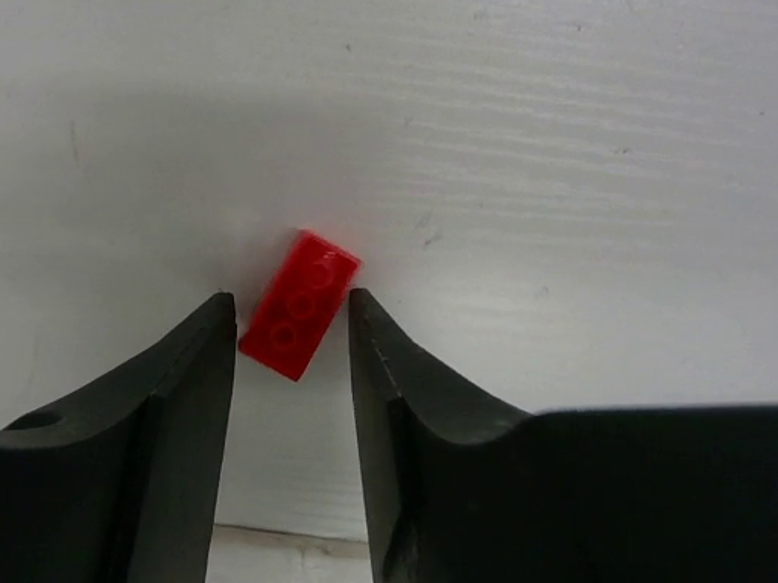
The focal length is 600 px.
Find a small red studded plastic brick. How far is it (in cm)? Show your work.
Pixel: (301, 304)
Edge pixels: (266, 365), (334, 245)
Size in pixels = √((334 - 266)² + (365 - 245)²) = 138 px
Actual size ≈ 3.3 cm
Depth = focal length · actual size / size in pixels = 600 · 3.3 / 138 = 14.3 cm
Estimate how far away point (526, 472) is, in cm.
3.4
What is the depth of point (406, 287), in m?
0.148
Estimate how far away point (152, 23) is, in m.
0.134
